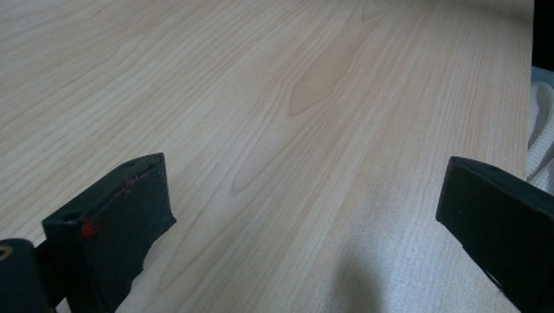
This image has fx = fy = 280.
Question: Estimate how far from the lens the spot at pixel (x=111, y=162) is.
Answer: 5.5 inches.

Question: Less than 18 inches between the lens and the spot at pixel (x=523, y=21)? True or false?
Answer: True.

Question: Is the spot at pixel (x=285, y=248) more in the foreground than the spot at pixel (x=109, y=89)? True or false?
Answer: True.

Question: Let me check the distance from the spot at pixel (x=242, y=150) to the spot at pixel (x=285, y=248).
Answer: 2.2 inches.

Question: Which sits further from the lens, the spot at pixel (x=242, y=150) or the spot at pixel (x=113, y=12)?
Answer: The spot at pixel (x=113, y=12).

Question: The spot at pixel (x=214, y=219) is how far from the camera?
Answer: 5.0 inches.

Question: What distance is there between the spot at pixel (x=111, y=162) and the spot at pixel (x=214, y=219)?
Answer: 2.4 inches.

